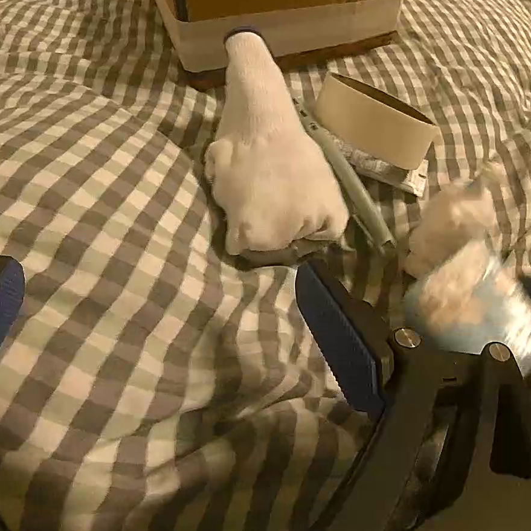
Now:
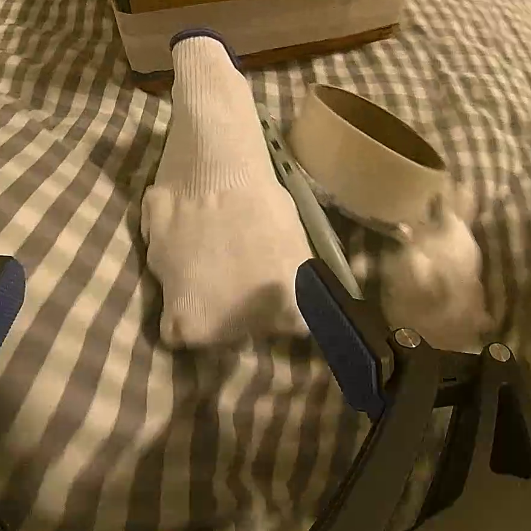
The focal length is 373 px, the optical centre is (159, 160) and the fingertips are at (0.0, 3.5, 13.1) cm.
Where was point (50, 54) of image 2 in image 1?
[114, 59]
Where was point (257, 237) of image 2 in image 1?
[299, 169]
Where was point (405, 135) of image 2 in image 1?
[405, 108]
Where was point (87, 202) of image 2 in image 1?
[153, 168]
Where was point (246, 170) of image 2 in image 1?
[286, 121]
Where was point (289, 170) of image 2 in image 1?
[316, 129]
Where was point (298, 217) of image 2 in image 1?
[326, 160]
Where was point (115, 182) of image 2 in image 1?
[180, 147]
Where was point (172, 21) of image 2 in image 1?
[218, 29]
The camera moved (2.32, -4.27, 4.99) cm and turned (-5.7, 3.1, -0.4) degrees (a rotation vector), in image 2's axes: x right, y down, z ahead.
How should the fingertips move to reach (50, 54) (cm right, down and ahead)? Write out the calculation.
Match in image 1: (114, 59)
Lens distortion: too large to triangulate
Estimated depth ~ 25.7 cm
Right of the camera ~ -8.0 cm
Down from the camera ~ -7.8 cm
Offset = (right, down, depth) - fingertips = (-8.0, -7.8, 25.7) - (0.0, 3.5, 13.1) = (-8.0, -11.3, 12.6) cm
Between the fingers? no
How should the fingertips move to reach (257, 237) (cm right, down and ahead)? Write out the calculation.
Match in image 1: (299, 169)
Lens distortion: small
Corrected for the turn = (299, 169) rotated by (5.7, -3.1, 0.4) degrees = (277, 133)
Disparity in y = 133 - 237 = -104 px
Pixels from centre = 133 - 160 = -27 px
Depth = (focal length * move down - pixels from centre * move ahead) / disparity = (373 * (-4.27) - (-27) * 4.99) / (-104) = (-1592.71 - (-134.73)) / (-104) = -1457.98 / (-104) = 14.0 cm
Right of the camera ~ 3.8 cm
Down from the camera ~ 3.0 cm
Offset = (right, down, depth) - fingertips = (3.8, 3.0, 14.0) - (0.0, 3.5, 13.1) = (3.8, -0.5, 0.9) cm
Between the fingers? maybe
